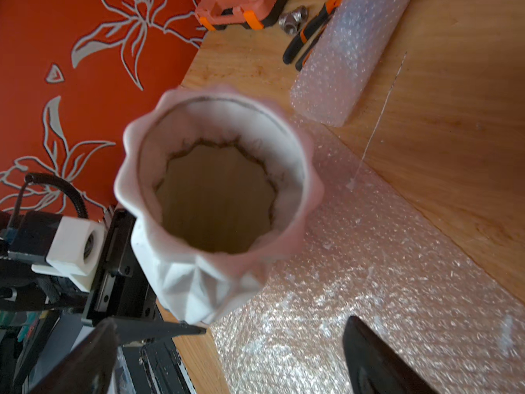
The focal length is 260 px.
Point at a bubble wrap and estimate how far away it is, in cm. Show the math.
Position in the image: (339, 67)
Endpoints: (333, 16), (386, 44)
Size in the image = sqrt((386 - 333)**2 + (44 - 16)**2) = 60 px
Real size ~ 7.5 cm
Distance = focal length * real size / size in the image = 260 * 7.5 / 60 = 32.5 cm
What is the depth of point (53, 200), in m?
0.69
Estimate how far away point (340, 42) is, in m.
0.33
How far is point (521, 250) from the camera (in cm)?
21.4
